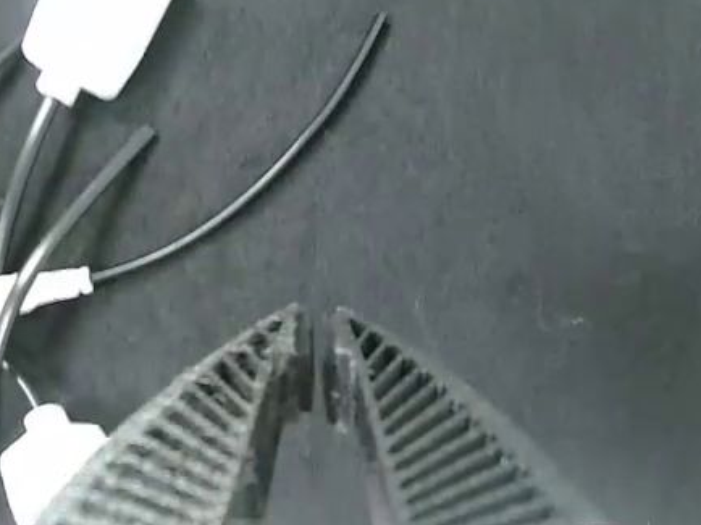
| camera-to-pixel (4, 235) distance | 23.1 cm. |
| camera-to-pixel (642, 52) distance | 23.1 cm. |
| camera-to-pixel (674, 92) distance | 22.8 cm. |
| camera-to-pixel (327, 231) distance | 22.8 cm. |
| camera-to-pixel (564, 278) distance | 22.1 cm. |
